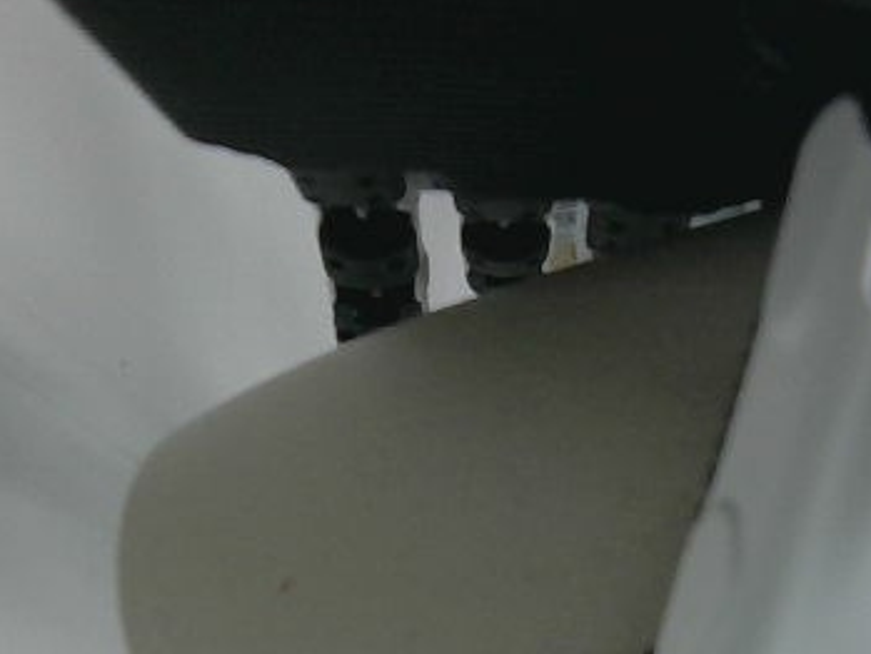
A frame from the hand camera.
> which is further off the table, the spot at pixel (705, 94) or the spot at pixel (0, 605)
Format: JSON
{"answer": "spot at pixel (705, 94)"}
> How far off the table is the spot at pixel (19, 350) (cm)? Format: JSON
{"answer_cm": 0.0}
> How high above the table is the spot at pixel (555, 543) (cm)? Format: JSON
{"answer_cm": 22.6}
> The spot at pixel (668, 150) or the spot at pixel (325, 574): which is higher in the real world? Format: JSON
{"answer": "spot at pixel (668, 150)"}
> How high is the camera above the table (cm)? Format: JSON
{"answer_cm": 24.7}
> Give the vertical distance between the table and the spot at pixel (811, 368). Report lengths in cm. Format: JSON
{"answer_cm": 25.0}
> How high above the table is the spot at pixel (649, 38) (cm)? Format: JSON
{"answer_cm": 24.0}
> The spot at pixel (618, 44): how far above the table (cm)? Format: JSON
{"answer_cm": 23.8}
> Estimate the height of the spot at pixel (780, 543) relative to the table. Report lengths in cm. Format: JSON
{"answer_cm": 24.7}
